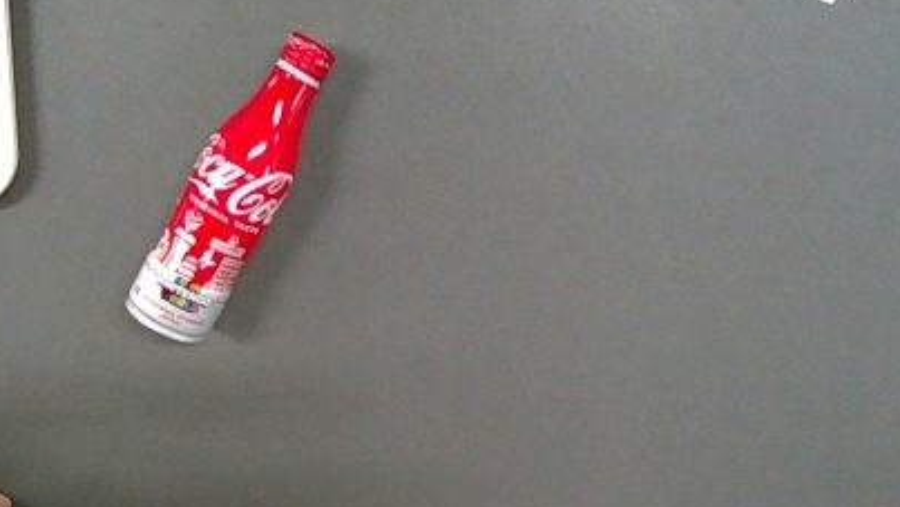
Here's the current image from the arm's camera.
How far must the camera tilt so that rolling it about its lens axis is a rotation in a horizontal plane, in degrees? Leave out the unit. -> 7
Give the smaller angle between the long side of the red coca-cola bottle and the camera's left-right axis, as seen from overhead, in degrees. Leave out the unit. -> 59
